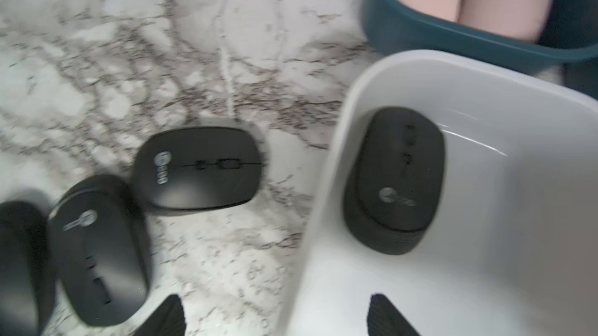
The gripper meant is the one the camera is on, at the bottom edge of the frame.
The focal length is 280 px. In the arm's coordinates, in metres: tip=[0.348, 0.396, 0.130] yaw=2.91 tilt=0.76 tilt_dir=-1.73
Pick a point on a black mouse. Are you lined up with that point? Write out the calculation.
Black mouse: at (3, 280)
Going straight down, the gripper lands at: (289, 279)
Offset right in the image ≈ -0.190 m
Offset up in the image ≈ -0.002 m
Image right, in the arm's axes = (cos(yaw), sin(yaw)) = (cos(2.91), sin(2.91)) = (-0.973, 0.230)
Image up, in the arm's axes = (-sin(yaw), cos(yaw)) = (-0.230, -0.973)
Move = offset right * image right + offset up * image up = -0.190 * (-0.973, 0.230) + (-0.002) * (-0.230, -0.973) = (0.185, -0.042) m
New position = tip + move = (0.348, 0.396) + (0.185, -0.042) = (0.533, 0.354) m
Length of the move = sqrt(0.185^2 + (-0.042)^2) = 0.190 m
Lined up (within 0.02 m)? 0.190 >= 0.02, so no
